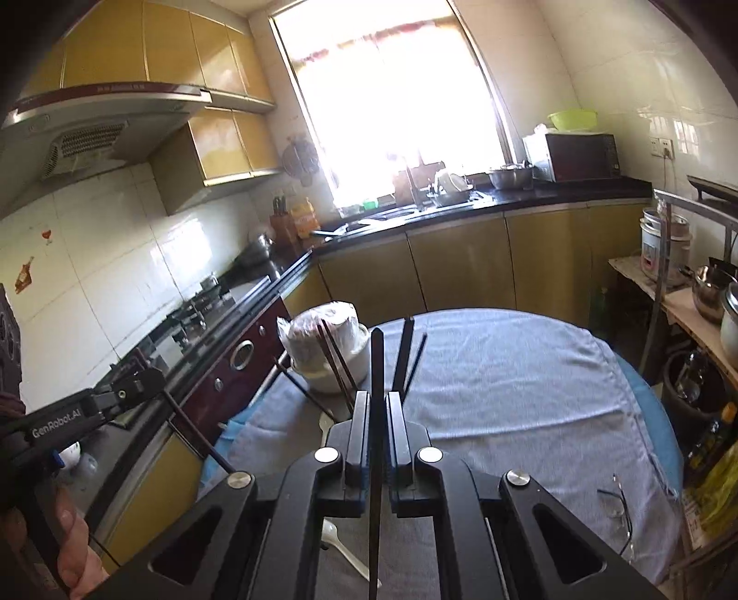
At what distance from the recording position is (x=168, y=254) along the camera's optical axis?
104.3cm

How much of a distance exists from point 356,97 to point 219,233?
116.4 cm

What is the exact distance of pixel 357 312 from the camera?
136.3 cm

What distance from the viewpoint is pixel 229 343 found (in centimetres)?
69.4

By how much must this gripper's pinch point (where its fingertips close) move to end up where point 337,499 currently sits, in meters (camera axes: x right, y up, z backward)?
(-0.011, -0.011, 0.063)

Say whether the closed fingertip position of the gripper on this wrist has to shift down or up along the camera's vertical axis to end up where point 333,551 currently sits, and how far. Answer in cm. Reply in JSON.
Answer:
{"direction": "down", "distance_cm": 27.7}

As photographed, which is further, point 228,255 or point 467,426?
point 228,255

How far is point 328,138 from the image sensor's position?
1.495 m

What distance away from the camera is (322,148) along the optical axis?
1529 mm

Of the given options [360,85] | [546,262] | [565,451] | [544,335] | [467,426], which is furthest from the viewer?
[360,85]

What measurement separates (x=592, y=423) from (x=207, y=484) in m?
0.713

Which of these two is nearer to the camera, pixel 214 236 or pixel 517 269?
pixel 517 269

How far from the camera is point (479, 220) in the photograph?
1046mm

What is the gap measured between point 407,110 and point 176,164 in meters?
1.300

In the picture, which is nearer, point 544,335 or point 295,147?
point 544,335

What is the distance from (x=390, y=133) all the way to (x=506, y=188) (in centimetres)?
76.5

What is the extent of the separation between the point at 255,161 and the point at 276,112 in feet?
1.512

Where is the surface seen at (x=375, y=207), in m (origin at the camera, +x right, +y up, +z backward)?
(0.009, 0.729, -1.656)

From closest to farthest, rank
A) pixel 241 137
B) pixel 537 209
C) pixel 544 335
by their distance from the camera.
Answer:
pixel 544 335 → pixel 537 209 → pixel 241 137

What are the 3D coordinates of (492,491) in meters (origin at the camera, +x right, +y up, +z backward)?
(0.033, -0.047, -0.065)

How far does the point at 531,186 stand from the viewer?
1160 mm

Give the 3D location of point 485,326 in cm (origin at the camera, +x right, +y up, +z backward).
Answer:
(26.6, -0.4, -64.0)

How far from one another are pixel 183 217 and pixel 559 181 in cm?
185.9

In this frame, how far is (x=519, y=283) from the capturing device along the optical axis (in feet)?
3.746

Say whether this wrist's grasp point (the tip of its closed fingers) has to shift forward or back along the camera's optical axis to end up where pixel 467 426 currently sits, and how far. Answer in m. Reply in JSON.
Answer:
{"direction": "forward", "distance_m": 0.295}

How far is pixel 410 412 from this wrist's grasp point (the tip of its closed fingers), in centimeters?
38.9

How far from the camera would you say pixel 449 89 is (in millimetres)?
1211
